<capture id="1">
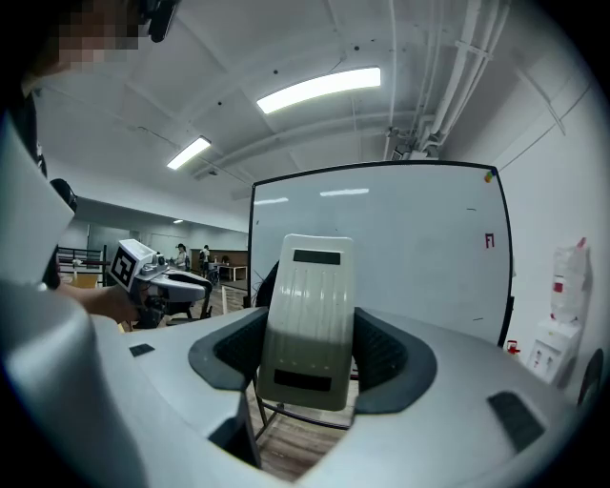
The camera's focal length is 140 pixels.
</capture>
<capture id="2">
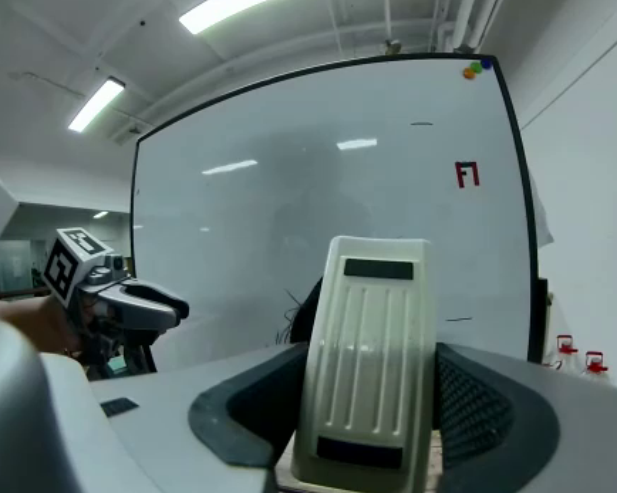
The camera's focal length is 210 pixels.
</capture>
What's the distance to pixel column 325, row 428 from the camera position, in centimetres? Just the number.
7.4
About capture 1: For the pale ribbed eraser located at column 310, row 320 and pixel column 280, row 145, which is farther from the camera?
pixel column 280, row 145
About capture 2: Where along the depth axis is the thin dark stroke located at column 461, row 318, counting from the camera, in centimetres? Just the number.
36.7
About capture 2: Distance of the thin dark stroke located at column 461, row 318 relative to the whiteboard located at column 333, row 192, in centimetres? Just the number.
39.6
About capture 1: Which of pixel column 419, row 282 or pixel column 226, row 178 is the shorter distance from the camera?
pixel column 419, row 282
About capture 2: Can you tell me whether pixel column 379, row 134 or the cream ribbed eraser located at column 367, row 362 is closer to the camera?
cream ribbed eraser located at column 367, row 362
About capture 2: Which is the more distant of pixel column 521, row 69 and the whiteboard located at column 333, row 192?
pixel column 521, row 69
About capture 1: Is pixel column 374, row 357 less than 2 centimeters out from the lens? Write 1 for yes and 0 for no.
0
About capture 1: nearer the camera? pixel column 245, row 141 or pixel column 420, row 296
pixel column 420, row 296
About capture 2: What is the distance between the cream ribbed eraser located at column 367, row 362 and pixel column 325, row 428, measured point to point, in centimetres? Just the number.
3.4
